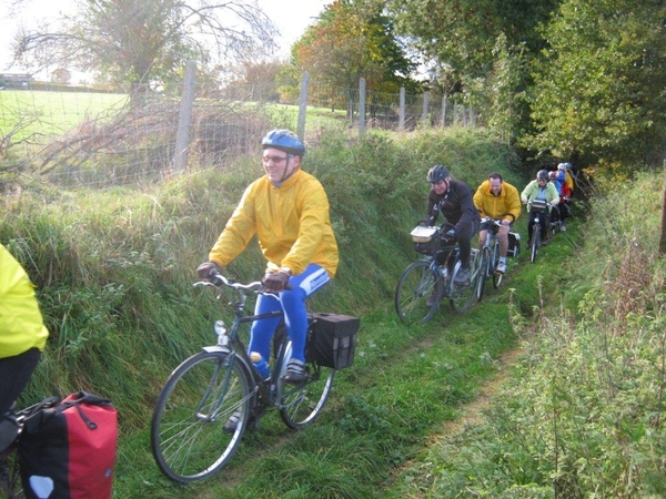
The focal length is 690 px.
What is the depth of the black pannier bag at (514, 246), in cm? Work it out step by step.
Edge pixels: (514, 231), (513, 257)
Real size ≈ 40.4 cm
Size in pixels = √((514 - 513)² + (257 - 231)²) = 26 px
Depth = focal length × real size / size in pixels = 690 × 40.4 / 26 = 1072.2 cm
